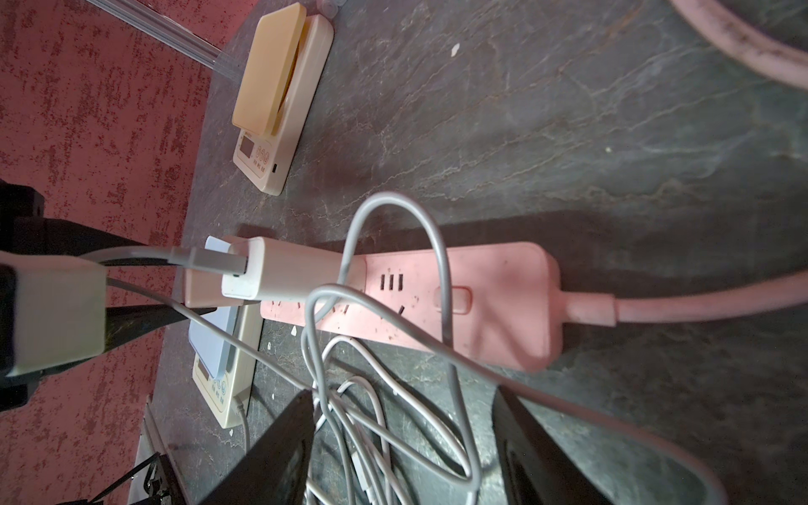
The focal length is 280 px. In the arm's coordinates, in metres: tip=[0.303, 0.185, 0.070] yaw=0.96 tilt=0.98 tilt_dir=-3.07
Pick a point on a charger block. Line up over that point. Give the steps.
Charger block: at (217, 390)
Going straight down, the gripper lands at: (483, 383)
Error right in the image ≈ -0.295 m
Error up in the image ≈ -0.043 m
Image right, in the arm's axes = (cos(yaw), sin(yaw)) = (cos(0.96), sin(0.96)) = (0.574, 0.819)
Image up, in the arm's axes = (-sin(yaw), cos(yaw)) = (-0.819, 0.574)
Move = error right · image right + error up · image up = -0.295 · (0.574, 0.819) + (-0.043) · (-0.819, 0.574) = (-0.134, -0.266) m
Target = tip + move = (0.303, 0.185) + (-0.134, -0.266) = (0.169, -0.081) m
Length of the move = √((-0.134)² + (-0.266)²) = 0.298 m
Already lined up (within 0.02 m)? 0.298 ≥ 0.02, so no
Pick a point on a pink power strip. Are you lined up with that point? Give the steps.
Pink power strip: at (506, 290)
Going straight down, the gripper lands at: (483, 383)
Error right in the image ≈ 0.026 m
Error up in the image ≈ 0.038 m
Image right, in the arm's axes = (cos(yaw), sin(yaw)) = (cos(0.96), sin(0.96)) = (0.574, 0.819)
Image up, in the arm's axes = (-sin(yaw), cos(yaw)) = (-0.819, 0.574)
Move = error right · image right + error up · image up = 0.026 · (0.574, 0.819) + 0.038 · (-0.819, 0.574) = (-0.016, 0.043) m
Target = tip + move = (0.303, 0.185) + (-0.016, 0.043) = (0.287, 0.228) m
Length of the move = √((-0.016)² + 0.043²) = 0.046 m
Lined up (within 0.02 m)? 0.046 ≥ 0.02, so no
